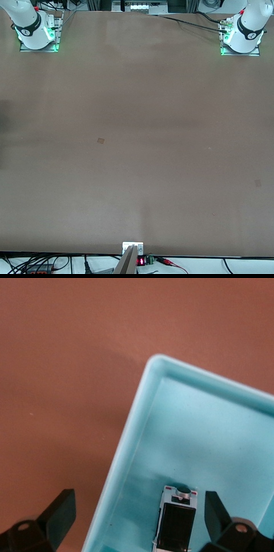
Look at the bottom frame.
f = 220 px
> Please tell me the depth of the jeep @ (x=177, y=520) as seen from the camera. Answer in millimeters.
291 mm
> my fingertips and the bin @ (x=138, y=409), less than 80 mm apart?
nope
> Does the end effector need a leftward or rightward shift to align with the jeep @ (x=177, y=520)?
right
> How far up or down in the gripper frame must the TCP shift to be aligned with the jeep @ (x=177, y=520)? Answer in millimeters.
down 93 mm
